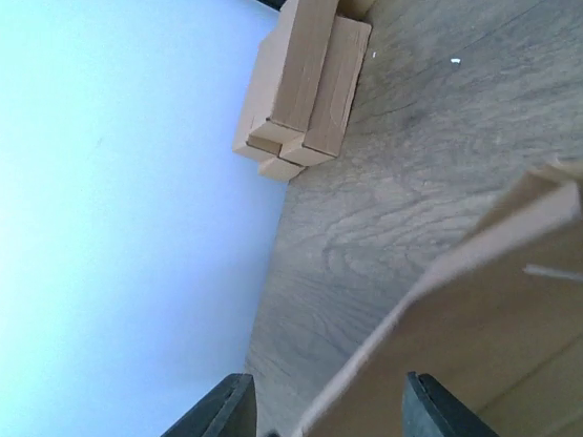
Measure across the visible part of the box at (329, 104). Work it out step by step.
True span ~ 20.4 cm
Edges: (304, 165), (363, 23)
Span in the image = sqrt((363 - 304)**2 + (165 - 23)**2) = 154 px
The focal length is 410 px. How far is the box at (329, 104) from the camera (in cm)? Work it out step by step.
Distance from the camera = focal length * true span / span in the image = 410 * 20.4 / 154 = 54.3 cm
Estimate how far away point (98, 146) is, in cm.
63.8
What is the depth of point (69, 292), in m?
0.629
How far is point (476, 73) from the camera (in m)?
0.330
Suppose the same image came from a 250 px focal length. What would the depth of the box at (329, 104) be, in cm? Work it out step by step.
Distance from the camera = focal length * true span / span in the image = 250 * 20.4 / 154 = 33.1 cm
